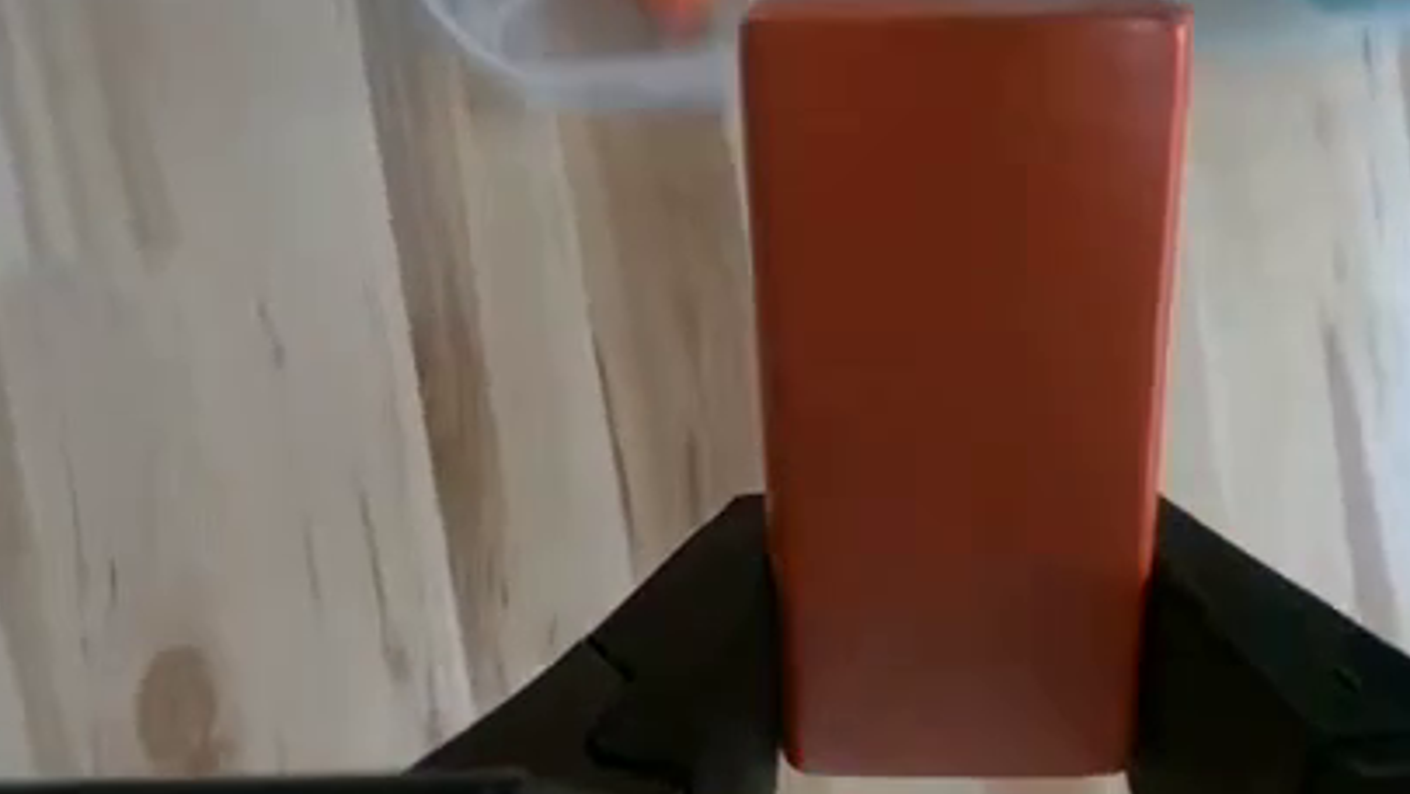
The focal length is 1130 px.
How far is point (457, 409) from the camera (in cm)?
28.3
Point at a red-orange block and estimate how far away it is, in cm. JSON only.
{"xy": [962, 346], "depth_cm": 7.7}
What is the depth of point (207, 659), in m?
0.267
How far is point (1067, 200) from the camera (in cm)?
7.4
